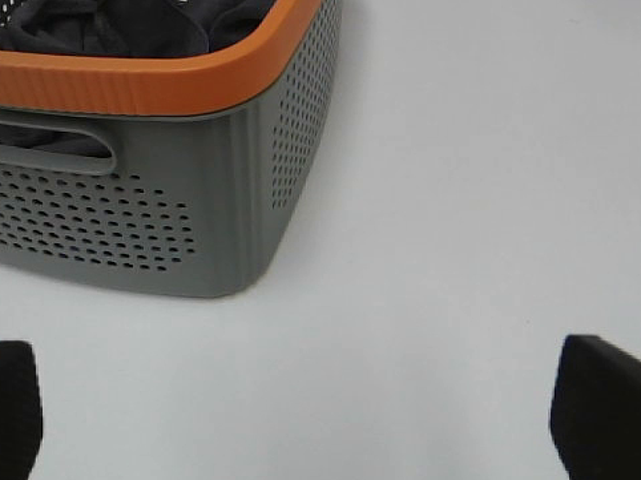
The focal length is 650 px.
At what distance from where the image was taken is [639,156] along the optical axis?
51.6 cm

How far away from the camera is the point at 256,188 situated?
0.354m

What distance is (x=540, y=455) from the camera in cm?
36.6

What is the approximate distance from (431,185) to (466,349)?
0.449 ft

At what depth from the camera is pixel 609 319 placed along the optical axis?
42.2 centimetres

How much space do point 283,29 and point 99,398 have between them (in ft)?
0.764

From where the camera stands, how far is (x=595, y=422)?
111 millimetres

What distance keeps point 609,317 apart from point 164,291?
0.918ft

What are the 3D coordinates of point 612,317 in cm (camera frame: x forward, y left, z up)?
(42.3, -18.2, -4.8)

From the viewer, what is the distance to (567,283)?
0.438 meters

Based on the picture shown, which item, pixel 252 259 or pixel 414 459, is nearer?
pixel 414 459

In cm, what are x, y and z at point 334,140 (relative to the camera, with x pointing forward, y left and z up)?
(51.9, -1.1, 7.9)

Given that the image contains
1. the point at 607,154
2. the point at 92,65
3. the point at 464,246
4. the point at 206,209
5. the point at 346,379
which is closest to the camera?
the point at 92,65

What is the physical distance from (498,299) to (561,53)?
287 millimetres

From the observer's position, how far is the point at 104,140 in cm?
29.2

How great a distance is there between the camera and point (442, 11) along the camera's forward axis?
2.103 feet

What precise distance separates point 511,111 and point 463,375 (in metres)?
0.252

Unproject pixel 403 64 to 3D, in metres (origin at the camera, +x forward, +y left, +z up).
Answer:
(0.585, -0.074, 0.157)

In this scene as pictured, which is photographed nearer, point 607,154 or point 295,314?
point 295,314

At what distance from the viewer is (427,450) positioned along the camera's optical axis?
14.37 inches

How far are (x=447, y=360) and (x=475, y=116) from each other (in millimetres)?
230

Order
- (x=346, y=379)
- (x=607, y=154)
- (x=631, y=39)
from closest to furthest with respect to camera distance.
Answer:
(x=346, y=379) < (x=607, y=154) < (x=631, y=39)
